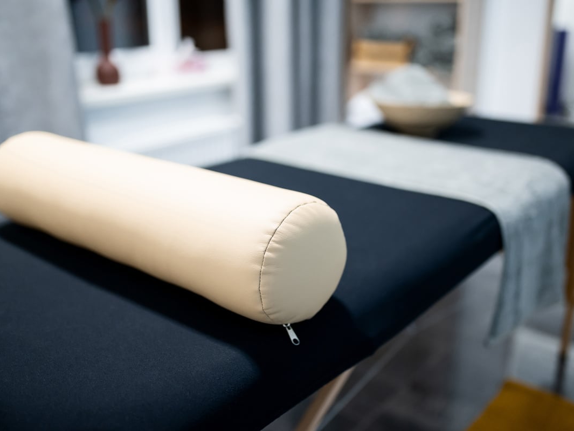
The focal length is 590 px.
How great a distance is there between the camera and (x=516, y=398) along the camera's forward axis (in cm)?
179

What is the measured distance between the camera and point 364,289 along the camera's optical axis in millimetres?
942

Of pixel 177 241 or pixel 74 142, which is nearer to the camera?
pixel 177 241

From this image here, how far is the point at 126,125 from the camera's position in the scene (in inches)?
106

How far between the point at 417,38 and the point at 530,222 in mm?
2324

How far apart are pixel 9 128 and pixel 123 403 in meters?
1.74

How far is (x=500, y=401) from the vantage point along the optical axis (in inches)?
69.9

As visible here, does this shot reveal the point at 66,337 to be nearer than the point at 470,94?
Yes

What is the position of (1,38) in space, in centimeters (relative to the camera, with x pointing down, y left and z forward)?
(-61, 99, 204)

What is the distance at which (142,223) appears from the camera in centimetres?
90

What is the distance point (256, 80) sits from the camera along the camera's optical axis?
3.15 metres

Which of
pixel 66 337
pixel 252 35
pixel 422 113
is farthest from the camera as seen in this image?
pixel 252 35

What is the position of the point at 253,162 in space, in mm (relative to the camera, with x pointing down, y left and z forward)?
(-142, 90, 1561)

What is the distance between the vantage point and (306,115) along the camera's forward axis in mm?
3387

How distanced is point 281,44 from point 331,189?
1.92 metres

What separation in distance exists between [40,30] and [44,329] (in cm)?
162

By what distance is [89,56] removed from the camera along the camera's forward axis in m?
2.66

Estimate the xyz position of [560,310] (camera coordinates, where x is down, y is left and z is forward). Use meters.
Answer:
(0.38, -1.08, 2.30)

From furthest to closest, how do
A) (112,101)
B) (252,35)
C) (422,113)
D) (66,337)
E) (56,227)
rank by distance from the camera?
(252,35), (112,101), (422,113), (56,227), (66,337)

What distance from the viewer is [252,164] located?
1.54 metres

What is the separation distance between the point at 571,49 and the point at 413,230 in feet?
7.82

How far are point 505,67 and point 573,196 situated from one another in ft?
5.52

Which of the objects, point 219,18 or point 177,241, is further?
point 219,18
